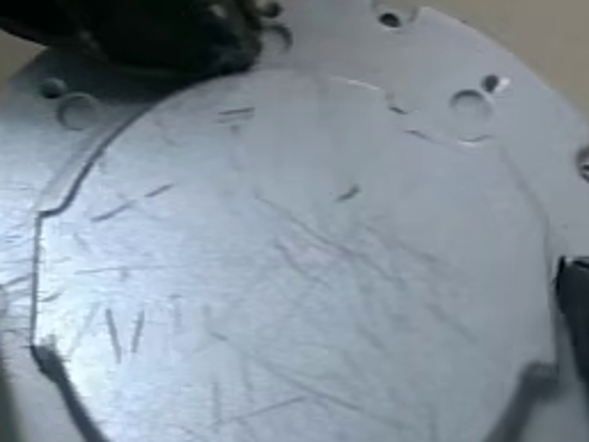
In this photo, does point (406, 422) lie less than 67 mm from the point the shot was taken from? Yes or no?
no
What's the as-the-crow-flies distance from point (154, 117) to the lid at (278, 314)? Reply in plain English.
As the crow flies, point (154, 117) to the lid at (278, 314) is 27 mm.
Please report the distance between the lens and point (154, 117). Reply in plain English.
Point (154, 117) sits 103 mm from the camera.
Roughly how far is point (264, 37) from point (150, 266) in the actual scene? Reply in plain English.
The real-world distance between point (264, 37) and point (150, 266) is approximately 32 mm.
